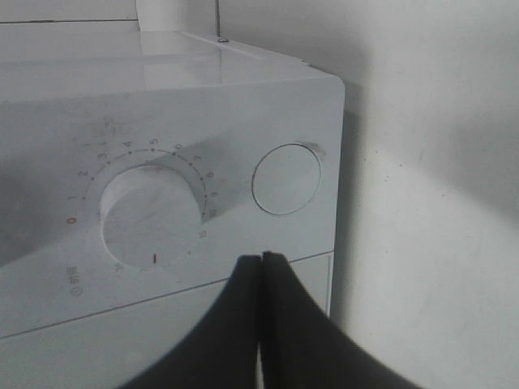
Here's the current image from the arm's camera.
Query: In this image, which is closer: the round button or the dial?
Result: dial
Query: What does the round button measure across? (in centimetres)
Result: 3.4
